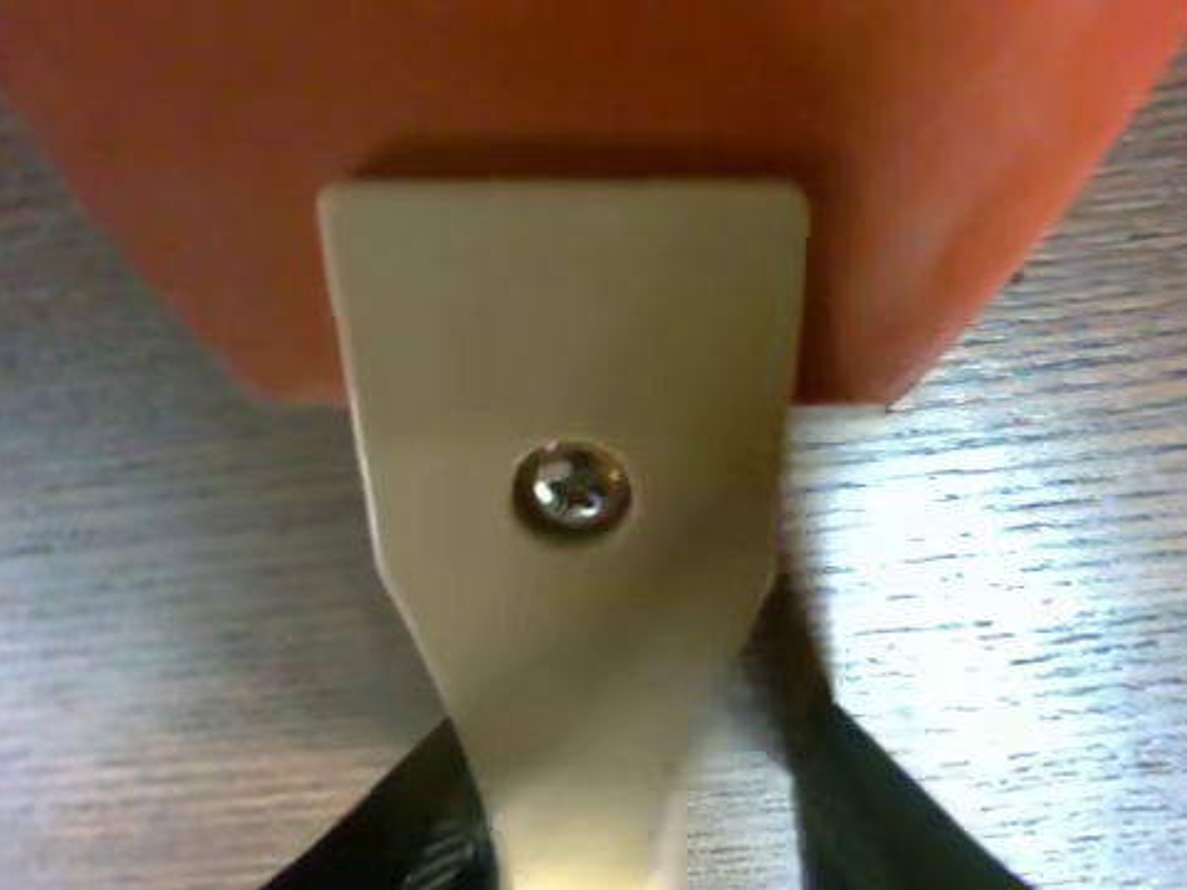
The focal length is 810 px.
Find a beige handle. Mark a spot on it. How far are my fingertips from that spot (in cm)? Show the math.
Where the fingertips would meet: at (638, 736), depth ≈ 9.5 cm
Beige handle: at (562, 372), depth ≈ 5.9 cm
Forward = object depth − fingertip depth = 5.9 − 9.5 = -3.6 cm
Right of the fingertips ≈ -0.6 cm
Down from the fingertips ≈ -4.0 cm
Straight-line distance = √(forward² + right² + down²) = √((-3.6)² + (-0.6)² + (-4.0)²) = 5.4 cm
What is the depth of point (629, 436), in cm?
6.2
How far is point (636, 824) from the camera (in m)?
0.080
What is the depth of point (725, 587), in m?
0.068
